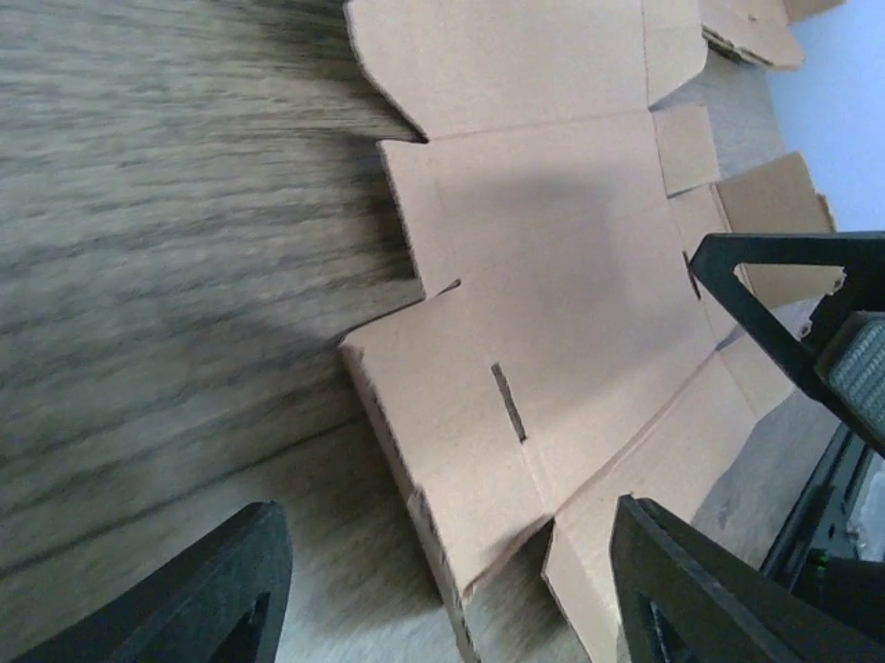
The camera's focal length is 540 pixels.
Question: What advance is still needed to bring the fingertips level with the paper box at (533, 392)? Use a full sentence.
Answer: The along-axis distance from the fingertips to the paper box at (533, 392) works out to 105 mm.

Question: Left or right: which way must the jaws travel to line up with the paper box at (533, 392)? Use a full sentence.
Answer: With the gripper as reference, the paper box at (533, 392) sits to the right.

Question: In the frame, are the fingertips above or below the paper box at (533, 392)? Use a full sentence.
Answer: In the frame, the fingertips are below the paper box at (533, 392).

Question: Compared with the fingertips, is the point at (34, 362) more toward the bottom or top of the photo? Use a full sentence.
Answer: The point at (34, 362) is nearer the top of the photo than the fingertips.

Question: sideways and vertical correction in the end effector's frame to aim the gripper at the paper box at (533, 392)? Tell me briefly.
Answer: Move the gripper 31 mm right and 34 mm down.

